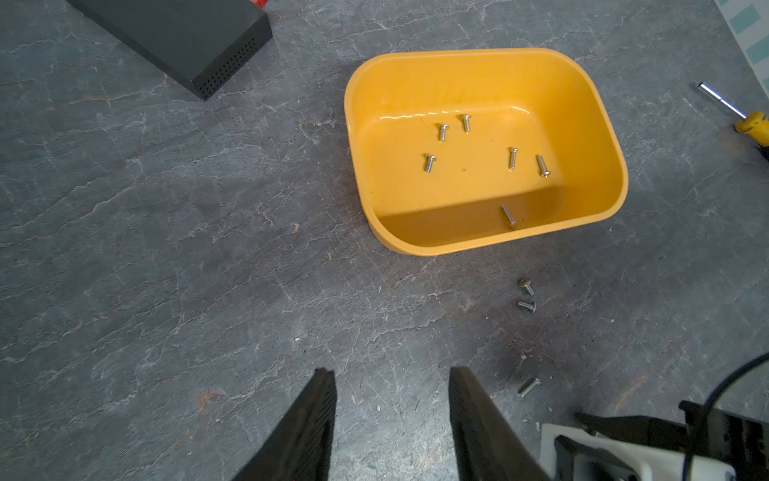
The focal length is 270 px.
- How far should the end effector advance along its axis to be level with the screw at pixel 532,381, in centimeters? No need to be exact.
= 10
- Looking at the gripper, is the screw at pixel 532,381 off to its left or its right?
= right
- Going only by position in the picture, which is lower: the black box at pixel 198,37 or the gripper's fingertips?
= the gripper's fingertips
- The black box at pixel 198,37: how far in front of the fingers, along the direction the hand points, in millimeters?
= 230
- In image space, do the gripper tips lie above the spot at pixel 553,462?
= yes
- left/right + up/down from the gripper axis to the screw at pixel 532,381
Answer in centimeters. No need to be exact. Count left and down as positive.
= (-13, +14)
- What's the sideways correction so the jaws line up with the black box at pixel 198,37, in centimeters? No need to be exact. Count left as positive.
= +17
